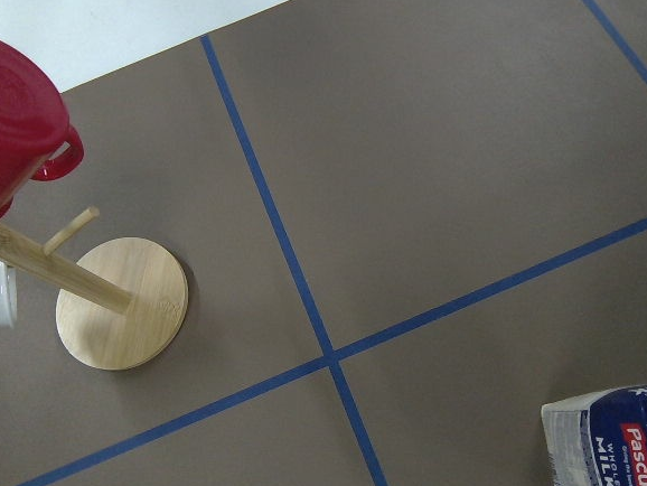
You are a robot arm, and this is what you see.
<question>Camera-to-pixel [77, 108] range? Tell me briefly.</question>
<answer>The picture puts pixel [77, 108] at a depth of 58.9 centimetres.</answer>
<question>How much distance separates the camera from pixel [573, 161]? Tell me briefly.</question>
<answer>The depth of pixel [573, 161] is 49.6 centimetres.</answer>
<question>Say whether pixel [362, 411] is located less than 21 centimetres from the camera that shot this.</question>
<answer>No</answer>
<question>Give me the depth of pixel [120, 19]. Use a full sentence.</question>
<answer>Relative to the camera, pixel [120, 19] sits at a depth of 72.0 centimetres.</answer>
